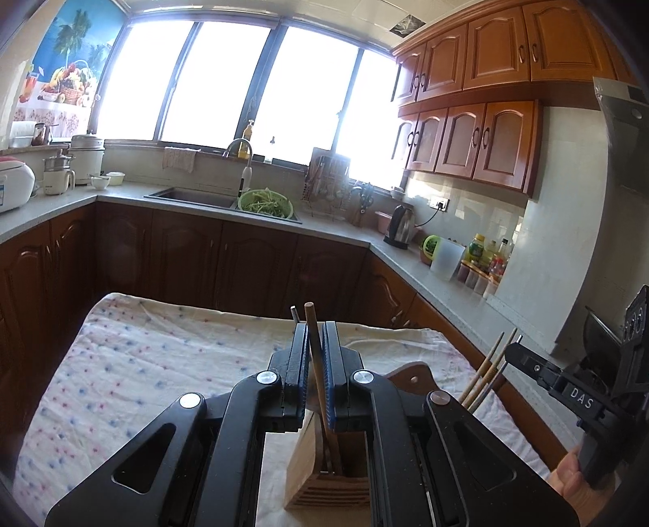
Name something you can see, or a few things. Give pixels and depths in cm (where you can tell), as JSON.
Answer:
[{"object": "dotted cloth", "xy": [141, 357], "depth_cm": 29.6}, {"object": "green colander", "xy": [266, 204], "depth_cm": 132.1}, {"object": "wooden utensil holder", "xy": [301, 465]}, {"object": "wooden stick", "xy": [312, 324]}, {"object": "kettle", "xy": [399, 227], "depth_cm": 129.6}, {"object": "sink", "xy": [191, 196]}]

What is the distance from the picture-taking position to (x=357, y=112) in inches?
64.96

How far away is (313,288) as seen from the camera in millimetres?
1271

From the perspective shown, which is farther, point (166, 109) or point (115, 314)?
point (166, 109)

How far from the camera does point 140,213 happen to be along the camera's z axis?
37.49 inches

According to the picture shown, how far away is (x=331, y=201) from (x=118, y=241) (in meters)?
1.242

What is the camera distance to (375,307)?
3.549 ft

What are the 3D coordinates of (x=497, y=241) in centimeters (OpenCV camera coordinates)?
(93.4, -12.5, 100.4)

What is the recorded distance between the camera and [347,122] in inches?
65.76

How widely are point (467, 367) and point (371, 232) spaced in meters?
1.108

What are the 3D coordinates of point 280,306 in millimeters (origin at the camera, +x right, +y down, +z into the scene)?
(-163, 208, 1276)

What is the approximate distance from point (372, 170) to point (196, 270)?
4.812 ft

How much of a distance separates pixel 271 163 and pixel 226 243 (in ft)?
2.468

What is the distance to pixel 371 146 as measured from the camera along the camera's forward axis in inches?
69.48

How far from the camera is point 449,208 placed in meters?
1.401

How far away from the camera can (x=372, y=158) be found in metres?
1.798

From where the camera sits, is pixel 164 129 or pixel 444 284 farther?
pixel 164 129

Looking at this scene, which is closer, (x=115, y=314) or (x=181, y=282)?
(x=115, y=314)
